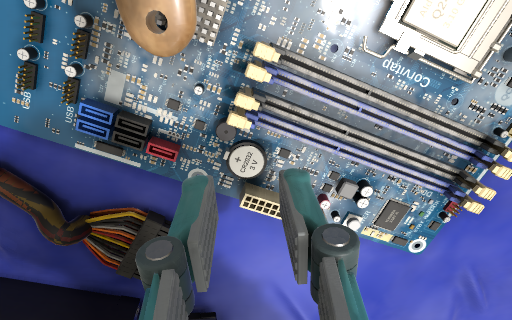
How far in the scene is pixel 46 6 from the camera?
144 mm

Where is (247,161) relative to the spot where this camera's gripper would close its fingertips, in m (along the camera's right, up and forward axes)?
(-0.002, 0.022, 0.043)

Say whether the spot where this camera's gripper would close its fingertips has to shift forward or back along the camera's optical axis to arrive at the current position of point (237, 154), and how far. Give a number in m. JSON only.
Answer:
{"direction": "forward", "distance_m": 0.041}

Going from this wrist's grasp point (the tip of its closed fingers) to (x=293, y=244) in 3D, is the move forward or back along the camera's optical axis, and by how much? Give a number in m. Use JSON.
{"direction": "back", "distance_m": 0.024}

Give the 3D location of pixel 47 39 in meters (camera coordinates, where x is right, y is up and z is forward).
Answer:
(-0.099, 0.057, 0.150)

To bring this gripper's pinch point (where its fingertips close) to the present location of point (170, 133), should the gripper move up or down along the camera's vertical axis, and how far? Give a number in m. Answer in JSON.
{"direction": "up", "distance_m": 0.037}

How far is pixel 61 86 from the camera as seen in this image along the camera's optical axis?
0.160 m

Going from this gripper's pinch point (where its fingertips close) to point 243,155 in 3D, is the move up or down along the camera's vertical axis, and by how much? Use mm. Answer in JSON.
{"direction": "up", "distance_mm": 25}

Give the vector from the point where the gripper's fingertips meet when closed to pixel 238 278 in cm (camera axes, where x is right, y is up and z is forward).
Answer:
(-0.9, -6.2, 9.4)

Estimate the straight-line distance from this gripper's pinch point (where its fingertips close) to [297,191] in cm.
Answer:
2.4

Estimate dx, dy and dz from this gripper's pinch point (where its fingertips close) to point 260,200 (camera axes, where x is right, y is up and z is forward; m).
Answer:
(0.006, -0.001, 0.052)

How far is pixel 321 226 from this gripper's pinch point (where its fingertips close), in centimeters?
3.9

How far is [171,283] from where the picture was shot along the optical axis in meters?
0.089

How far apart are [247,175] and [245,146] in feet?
0.059

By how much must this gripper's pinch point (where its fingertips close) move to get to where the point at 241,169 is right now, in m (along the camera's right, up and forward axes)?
(-0.005, 0.017, 0.045)

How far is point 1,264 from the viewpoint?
0.700ft

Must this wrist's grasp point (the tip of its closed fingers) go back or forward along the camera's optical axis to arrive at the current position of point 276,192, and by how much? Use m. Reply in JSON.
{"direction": "forward", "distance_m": 0.059}

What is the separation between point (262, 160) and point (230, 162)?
18mm

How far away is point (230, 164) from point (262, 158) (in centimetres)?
1.8

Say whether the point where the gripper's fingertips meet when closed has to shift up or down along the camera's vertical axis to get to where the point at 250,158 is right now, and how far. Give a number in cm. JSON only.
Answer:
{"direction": "up", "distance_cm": 2.4}
